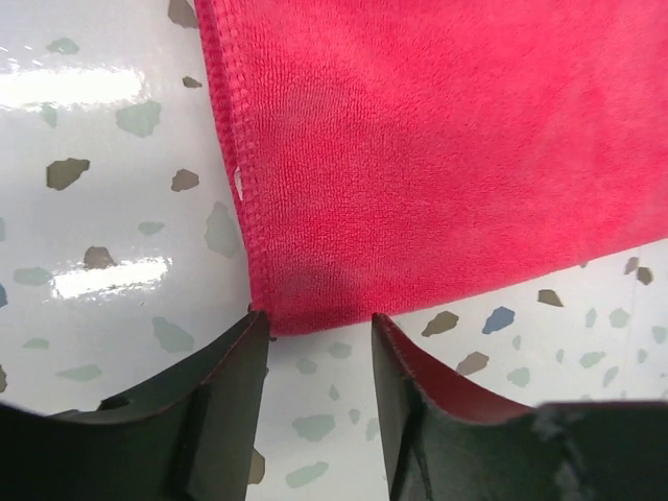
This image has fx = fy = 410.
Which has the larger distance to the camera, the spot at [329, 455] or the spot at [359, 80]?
The farther one is the spot at [329, 455].
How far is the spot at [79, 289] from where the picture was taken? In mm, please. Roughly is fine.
That's 148mm.
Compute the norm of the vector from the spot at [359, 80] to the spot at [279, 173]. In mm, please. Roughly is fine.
About 43mm, straight-line.
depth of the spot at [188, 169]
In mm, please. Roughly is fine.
That's 148mm.
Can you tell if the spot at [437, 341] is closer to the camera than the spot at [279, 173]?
No
